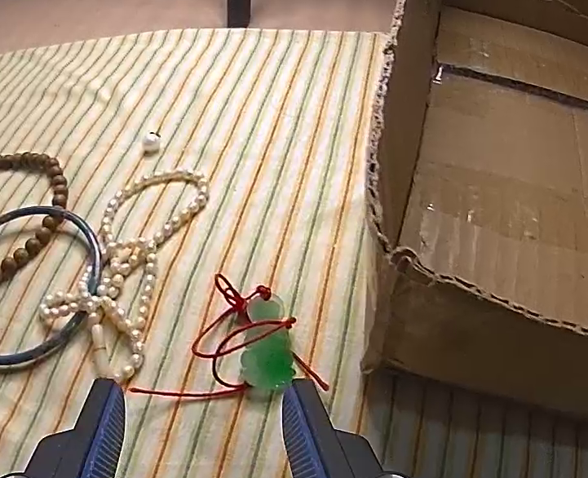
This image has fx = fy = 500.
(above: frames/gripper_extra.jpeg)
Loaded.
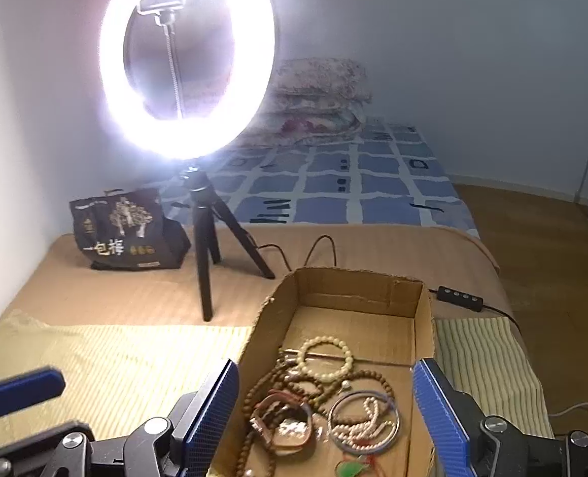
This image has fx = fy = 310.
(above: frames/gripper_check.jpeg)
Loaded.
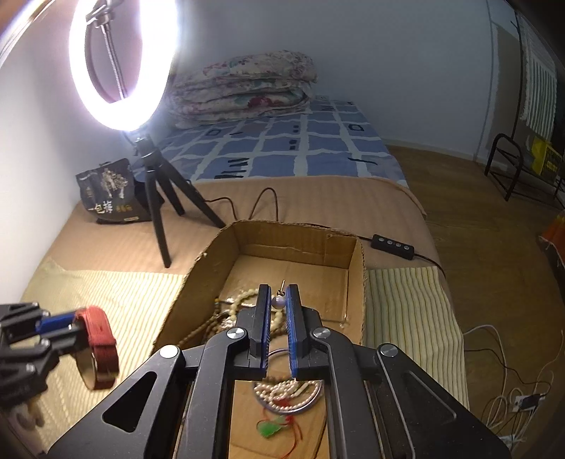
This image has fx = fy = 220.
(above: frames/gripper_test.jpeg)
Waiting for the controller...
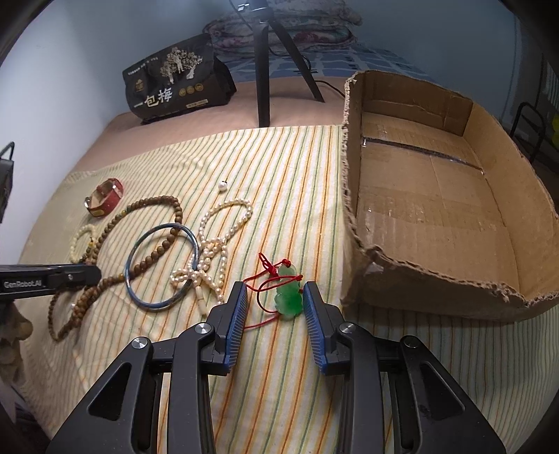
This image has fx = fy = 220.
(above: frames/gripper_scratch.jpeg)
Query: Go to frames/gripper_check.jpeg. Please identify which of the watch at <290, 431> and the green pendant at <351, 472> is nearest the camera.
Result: The green pendant
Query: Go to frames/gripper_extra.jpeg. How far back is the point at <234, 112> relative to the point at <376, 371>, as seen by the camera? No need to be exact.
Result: 8 cm
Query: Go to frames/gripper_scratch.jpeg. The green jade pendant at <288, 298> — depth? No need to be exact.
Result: 12 cm
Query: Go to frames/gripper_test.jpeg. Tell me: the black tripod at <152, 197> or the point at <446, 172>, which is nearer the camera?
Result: The black tripod at <152, 197>
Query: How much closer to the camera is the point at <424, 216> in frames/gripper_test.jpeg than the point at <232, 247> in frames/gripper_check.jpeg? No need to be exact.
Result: 19 cm
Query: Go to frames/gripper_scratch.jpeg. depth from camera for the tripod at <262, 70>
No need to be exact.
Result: 22 cm
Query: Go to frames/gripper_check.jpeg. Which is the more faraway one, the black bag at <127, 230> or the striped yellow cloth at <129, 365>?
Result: The black bag
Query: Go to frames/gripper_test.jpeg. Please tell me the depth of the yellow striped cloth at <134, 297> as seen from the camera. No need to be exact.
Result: 27 cm
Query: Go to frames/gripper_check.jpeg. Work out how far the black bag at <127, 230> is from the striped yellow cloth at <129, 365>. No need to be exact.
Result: 25 cm
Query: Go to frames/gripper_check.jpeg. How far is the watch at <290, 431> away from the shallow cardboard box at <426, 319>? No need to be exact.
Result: 18 cm
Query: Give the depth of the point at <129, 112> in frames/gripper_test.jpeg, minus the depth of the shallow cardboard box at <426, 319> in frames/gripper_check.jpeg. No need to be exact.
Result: -11 cm
